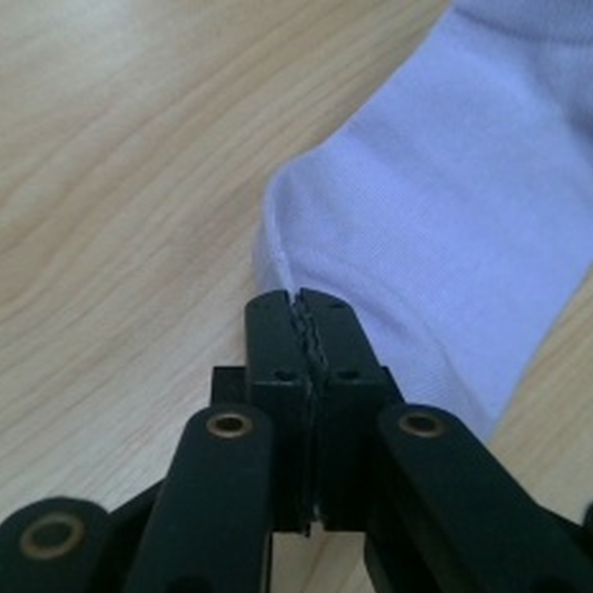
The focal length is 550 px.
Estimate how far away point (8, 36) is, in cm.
19.0
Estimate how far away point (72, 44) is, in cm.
19.0
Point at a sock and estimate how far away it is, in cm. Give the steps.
Location: (556, 108)
Edges: (400, 68), (592, 260)
Apparent size = sqrt((592 - 400)**2 + (260 - 68)**2) = 272 px
Actual size ~ 8.3 cm
Distance = focal length * actual size / apparent size = 550 * 8.3 / 272 = 16.8 cm
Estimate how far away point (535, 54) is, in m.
0.172
